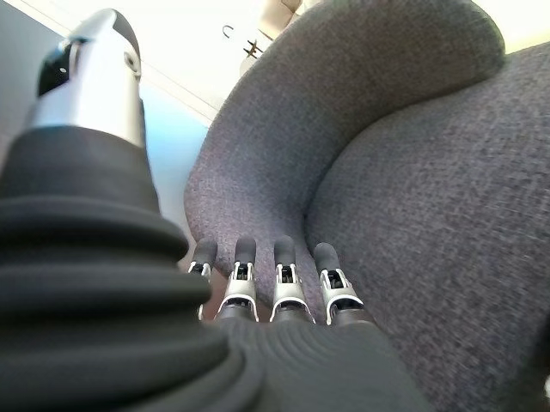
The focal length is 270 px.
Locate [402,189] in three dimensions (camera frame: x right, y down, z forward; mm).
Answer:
(273, -3, 498)

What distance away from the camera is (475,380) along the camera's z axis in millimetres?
295

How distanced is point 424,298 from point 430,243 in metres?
0.08

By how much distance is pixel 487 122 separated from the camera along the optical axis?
42.2 centimetres

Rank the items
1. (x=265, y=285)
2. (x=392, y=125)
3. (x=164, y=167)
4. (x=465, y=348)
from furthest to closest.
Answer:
(x=164, y=167)
(x=392, y=125)
(x=265, y=285)
(x=465, y=348)

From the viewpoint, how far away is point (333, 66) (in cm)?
65.5

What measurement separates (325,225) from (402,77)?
0.36m

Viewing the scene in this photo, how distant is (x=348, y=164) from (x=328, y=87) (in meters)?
0.21

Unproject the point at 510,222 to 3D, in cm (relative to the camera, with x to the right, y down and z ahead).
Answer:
(31.4, 3.9, 33.3)

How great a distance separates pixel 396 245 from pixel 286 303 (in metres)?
0.40

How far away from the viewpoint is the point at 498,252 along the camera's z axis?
32.7 cm

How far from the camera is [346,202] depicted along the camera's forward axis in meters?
0.62

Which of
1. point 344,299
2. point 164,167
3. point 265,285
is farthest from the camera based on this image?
point 164,167

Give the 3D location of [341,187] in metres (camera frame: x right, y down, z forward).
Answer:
(0.220, -0.008, 0.676)

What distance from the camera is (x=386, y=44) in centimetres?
55.1

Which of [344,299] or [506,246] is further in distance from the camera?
[506,246]

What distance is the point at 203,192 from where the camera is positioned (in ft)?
2.28

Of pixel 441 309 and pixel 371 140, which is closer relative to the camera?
pixel 441 309

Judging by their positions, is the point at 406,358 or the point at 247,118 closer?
the point at 406,358

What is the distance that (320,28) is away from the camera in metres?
0.62

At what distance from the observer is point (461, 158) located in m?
0.43

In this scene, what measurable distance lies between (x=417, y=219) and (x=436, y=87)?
296mm

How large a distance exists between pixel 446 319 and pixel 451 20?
476mm
